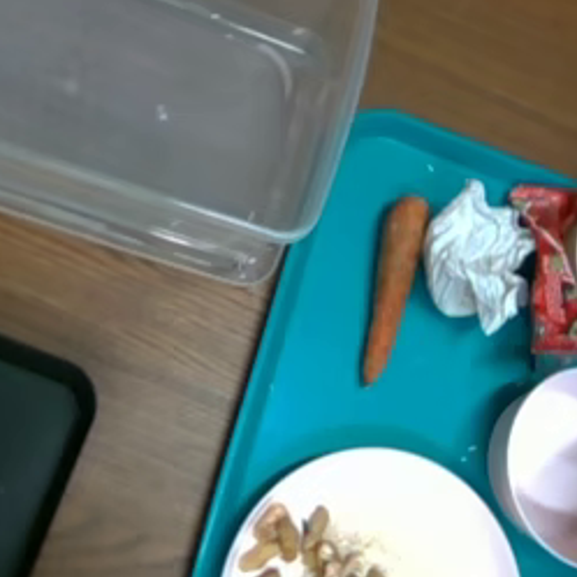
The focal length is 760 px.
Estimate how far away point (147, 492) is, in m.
0.442
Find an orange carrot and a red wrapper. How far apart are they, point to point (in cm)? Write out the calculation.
Orange carrot: pixel (404, 223), depth ≈ 48.3 cm
Red wrapper: pixel (550, 207), depth ≈ 51.5 cm
Gap across the image ≈ 10.8 cm
Depth gap = 51.5 - 48.3 = 3.2 cm
Total distance = √(gap across the image² + depth gap²) = √(10.8² + 3.2²) = 11.3 cm
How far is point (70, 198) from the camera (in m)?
0.447
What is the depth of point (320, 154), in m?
0.417
